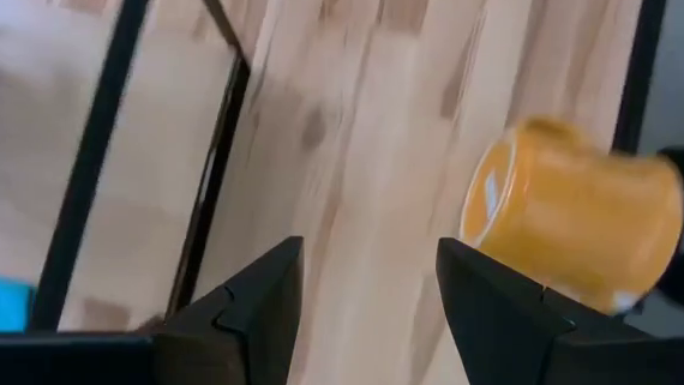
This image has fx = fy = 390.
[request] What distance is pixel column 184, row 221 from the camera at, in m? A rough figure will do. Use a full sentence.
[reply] Along the camera's viewing axis, pixel column 184, row 221 is 0.27 m out.
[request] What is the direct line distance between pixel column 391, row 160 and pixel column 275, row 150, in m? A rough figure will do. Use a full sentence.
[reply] Measured point to point, pixel column 391, row 160 and pixel column 275, row 150 are 0.10 m apart.
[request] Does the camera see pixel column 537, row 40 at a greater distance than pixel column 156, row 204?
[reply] Yes
